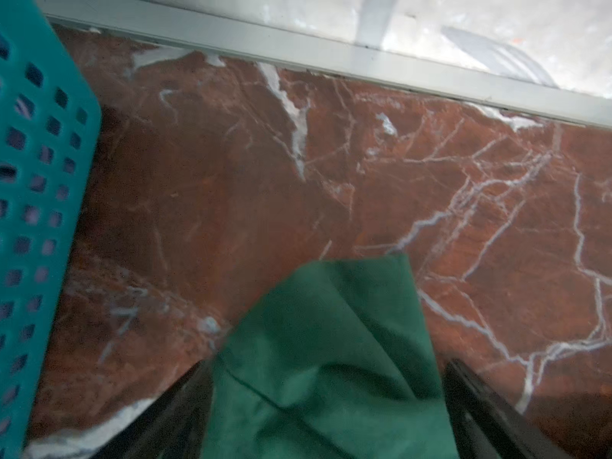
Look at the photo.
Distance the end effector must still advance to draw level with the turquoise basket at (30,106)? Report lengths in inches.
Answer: 1.6 inches
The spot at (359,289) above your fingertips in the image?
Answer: Yes
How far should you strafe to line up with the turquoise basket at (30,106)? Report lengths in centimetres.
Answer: Left by 10.5 centimetres
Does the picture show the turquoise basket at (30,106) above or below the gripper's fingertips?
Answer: Above
